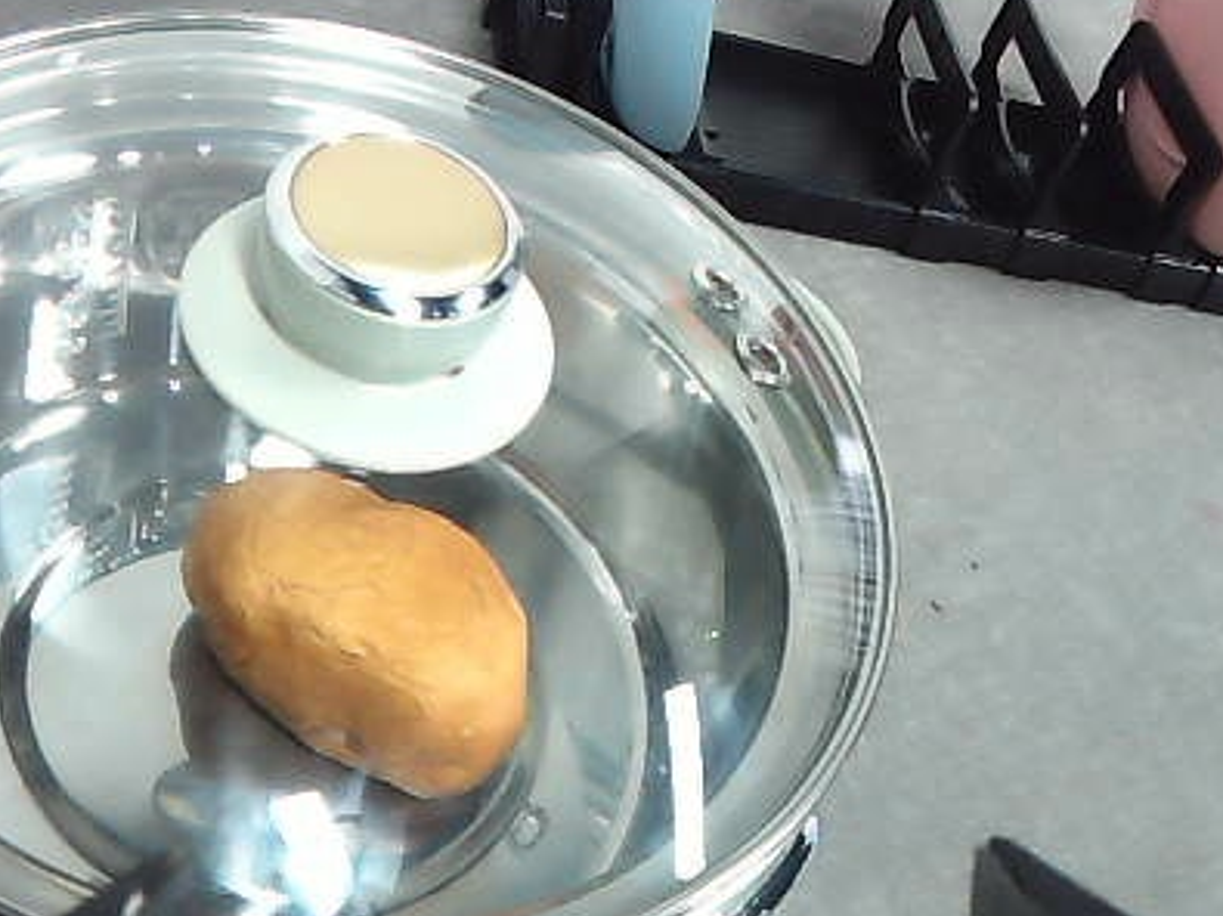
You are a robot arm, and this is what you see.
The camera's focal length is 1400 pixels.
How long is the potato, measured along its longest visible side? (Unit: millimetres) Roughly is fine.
About 89 millimeters.

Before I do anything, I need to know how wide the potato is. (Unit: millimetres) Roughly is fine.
Close to 60 millimeters.

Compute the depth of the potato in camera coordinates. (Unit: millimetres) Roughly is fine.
311 millimeters from the camera.

